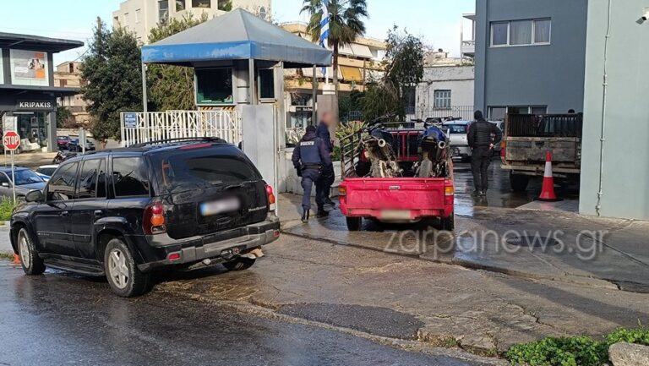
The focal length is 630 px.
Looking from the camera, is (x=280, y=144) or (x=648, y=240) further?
(x=280, y=144)

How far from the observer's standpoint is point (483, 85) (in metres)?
30.1

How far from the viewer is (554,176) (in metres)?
14.5

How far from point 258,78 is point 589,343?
43.1ft

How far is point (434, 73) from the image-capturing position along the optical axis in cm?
4506

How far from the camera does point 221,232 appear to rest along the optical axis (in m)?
7.52

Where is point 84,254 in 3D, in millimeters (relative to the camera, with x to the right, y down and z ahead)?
(-3036, 907, 7996)

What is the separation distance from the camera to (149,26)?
6281cm

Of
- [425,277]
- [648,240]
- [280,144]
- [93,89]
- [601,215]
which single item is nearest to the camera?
[425,277]

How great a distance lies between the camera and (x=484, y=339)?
558 cm

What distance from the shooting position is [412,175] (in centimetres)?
1114

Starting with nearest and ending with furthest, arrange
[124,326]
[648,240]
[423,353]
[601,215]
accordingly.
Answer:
[423,353] → [124,326] → [648,240] → [601,215]

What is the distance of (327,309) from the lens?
6688 mm

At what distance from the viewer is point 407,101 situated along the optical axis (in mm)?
44750

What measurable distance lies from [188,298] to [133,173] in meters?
1.60

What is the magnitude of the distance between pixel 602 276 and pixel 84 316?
596 cm

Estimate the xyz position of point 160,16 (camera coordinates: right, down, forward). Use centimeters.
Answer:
(-1601, -1630, 6200)

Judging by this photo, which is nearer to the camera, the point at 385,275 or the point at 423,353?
the point at 423,353

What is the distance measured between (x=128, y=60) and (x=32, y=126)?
58.5 ft

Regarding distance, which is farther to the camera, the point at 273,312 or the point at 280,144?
the point at 280,144

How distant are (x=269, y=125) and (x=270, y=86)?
5738 mm

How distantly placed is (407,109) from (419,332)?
40039 mm

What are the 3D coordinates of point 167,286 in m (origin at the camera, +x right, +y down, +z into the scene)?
(-1.99, 1.32, 8.05)
